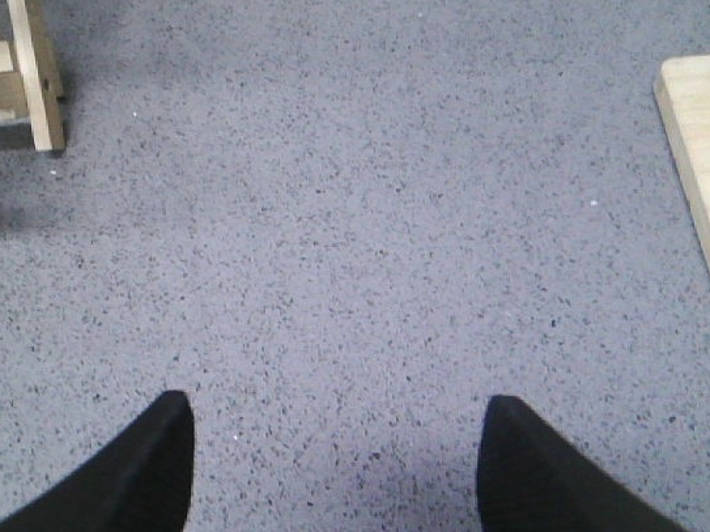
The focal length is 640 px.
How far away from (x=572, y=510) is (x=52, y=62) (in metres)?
0.405

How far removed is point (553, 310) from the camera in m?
0.311

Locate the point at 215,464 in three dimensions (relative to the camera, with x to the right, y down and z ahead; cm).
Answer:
(-6.3, 9.0, 29.2)

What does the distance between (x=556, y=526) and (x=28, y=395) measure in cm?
30.1

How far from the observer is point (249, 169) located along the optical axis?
0.373 m

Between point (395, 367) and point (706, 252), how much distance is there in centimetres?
15.7

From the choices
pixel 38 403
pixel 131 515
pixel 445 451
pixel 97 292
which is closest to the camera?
pixel 131 515

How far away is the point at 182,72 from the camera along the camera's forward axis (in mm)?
418

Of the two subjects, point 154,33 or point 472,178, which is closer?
point 472,178

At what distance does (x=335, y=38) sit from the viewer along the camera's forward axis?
41.8 cm

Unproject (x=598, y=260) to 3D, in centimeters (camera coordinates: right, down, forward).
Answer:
(11.9, -0.3, 32.1)

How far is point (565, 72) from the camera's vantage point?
38.3 cm

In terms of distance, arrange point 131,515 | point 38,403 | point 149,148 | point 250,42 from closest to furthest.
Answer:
point 131,515, point 38,403, point 149,148, point 250,42

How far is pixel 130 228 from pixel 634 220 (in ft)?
0.884

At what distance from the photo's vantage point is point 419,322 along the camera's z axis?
1.035 ft

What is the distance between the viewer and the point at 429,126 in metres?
0.374

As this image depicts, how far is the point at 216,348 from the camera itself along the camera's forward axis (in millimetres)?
320

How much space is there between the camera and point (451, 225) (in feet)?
1.115

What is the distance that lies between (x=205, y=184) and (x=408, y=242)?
124 millimetres

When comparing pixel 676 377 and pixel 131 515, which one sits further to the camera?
pixel 676 377

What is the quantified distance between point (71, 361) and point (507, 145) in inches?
10.17

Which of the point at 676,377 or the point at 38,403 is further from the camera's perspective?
the point at 38,403

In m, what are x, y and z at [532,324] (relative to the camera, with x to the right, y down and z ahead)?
(0.084, 0.028, 0.309)
